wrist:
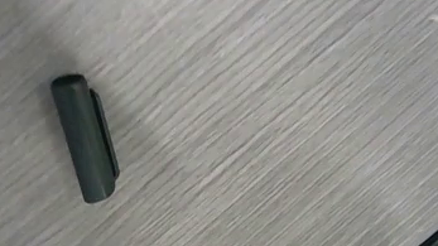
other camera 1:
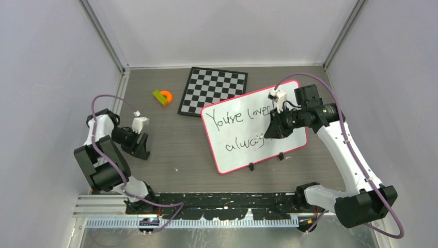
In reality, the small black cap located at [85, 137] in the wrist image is 1.4cm wide.
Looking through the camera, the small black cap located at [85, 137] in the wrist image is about 17.5cm away.
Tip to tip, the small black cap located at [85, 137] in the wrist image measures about 4.4cm.
